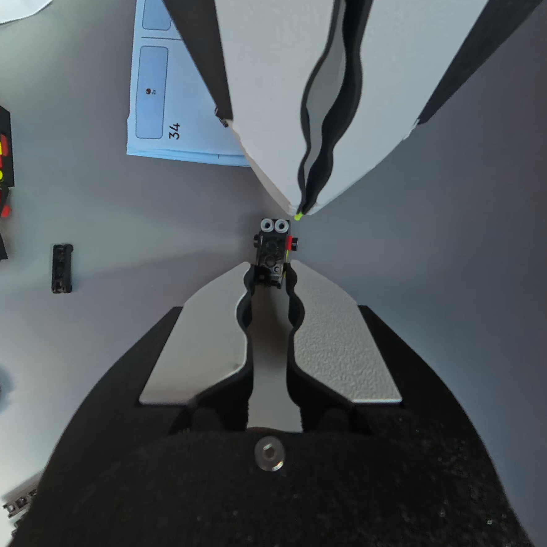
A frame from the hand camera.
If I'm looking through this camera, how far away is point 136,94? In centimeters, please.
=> 15.4
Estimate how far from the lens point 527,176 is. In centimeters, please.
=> 16.7
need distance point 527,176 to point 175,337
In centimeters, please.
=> 23.2
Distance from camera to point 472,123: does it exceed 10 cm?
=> yes
